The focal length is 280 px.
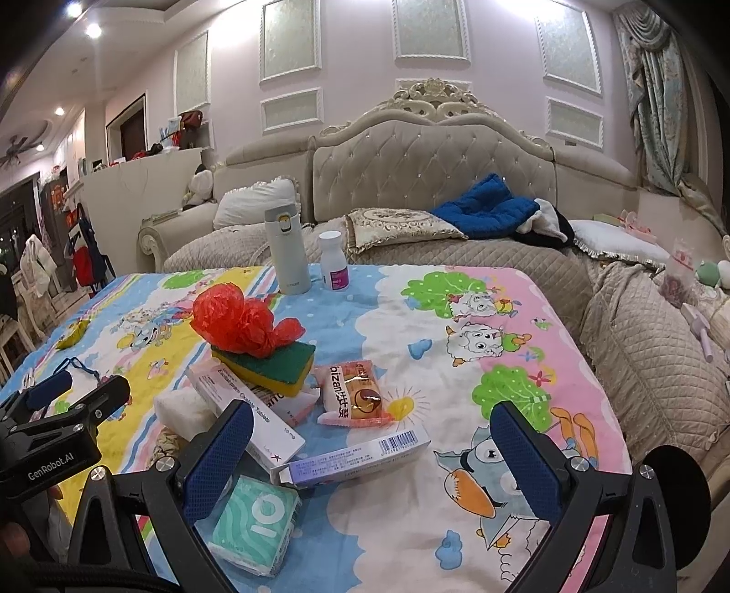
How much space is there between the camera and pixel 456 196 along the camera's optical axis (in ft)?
4.484

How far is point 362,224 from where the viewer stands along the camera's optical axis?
1.106 metres

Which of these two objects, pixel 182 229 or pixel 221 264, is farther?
pixel 182 229

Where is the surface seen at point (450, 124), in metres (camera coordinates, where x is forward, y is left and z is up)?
(1.272, -0.478, 1.146)

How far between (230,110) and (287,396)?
236.8 cm

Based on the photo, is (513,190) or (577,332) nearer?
(577,332)

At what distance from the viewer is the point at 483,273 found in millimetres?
535

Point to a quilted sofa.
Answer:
[456, 256]

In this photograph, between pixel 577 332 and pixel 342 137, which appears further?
pixel 342 137

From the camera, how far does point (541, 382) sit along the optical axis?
11.26 inches

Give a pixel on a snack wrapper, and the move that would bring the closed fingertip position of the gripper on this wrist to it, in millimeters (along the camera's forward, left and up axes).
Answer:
[354, 395], offset (142, 14, -34)

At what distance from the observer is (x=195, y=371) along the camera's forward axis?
8.53 inches

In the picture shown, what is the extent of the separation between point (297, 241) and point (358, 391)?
31.1cm

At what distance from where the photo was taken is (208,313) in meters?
0.206

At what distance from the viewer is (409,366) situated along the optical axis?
33.1cm

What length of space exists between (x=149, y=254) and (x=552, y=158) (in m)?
2.628

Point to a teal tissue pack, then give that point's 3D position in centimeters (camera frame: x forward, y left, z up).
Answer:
(256, 525), at (15.5, 8.1, -14.7)

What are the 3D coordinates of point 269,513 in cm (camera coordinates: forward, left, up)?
(16.4, 7.2, -13.9)

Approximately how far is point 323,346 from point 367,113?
65.43 inches

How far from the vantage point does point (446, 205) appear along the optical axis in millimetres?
1337
